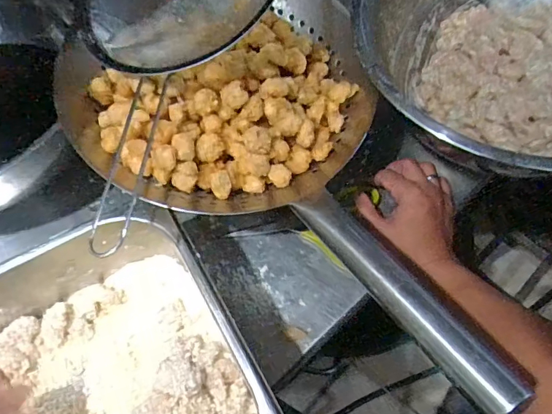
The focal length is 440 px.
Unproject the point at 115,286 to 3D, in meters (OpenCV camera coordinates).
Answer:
(-0.158, 0.080, 0.456)

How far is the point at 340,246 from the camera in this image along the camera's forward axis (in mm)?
340

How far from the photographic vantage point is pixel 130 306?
0.456 metres

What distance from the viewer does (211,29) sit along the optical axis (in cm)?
45.8

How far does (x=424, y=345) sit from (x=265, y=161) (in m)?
0.220

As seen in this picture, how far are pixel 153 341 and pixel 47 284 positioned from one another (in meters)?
0.111

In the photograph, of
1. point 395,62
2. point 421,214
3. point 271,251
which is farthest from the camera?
point 395,62

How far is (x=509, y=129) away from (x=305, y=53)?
229mm

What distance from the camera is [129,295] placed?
0.457m

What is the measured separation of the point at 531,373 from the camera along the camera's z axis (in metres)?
0.294

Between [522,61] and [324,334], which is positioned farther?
[522,61]

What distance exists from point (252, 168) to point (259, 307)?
0.471 feet

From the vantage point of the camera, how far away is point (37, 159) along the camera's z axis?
498mm

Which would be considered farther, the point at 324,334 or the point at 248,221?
the point at 248,221

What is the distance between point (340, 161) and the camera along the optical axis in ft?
1.382

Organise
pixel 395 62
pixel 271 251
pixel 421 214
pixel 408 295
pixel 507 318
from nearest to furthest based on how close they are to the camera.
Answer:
pixel 408 295 → pixel 507 318 → pixel 421 214 → pixel 271 251 → pixel 395 62

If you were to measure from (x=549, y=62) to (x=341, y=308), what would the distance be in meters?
0.358

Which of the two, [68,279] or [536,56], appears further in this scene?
[536,56]

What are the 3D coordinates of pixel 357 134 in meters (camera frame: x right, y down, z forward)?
(0.079, -0.069, 0.428)

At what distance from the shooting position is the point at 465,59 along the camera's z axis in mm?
511

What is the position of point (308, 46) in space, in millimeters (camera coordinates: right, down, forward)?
(35, -167, 472)

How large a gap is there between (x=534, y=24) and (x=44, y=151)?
56.0 cm

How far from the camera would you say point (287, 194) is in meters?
0.426
